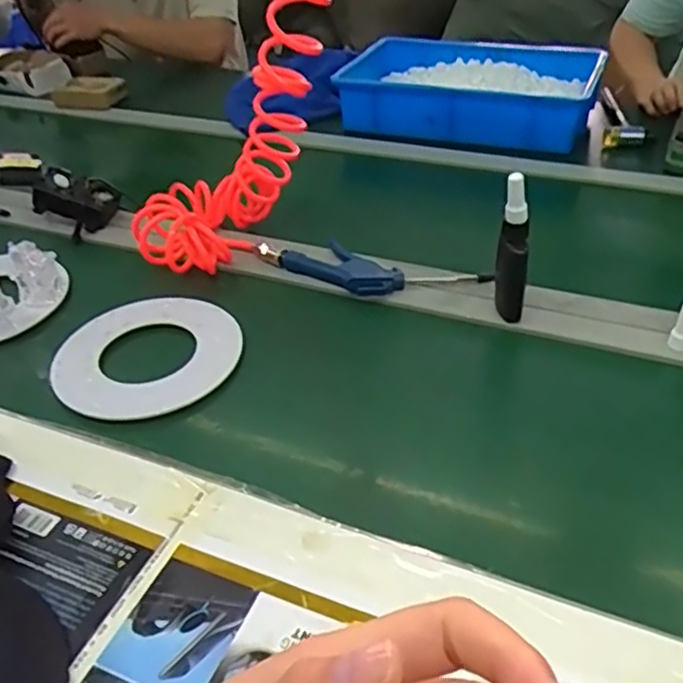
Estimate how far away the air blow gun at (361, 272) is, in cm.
80.3
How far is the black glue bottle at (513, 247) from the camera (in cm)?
69.7
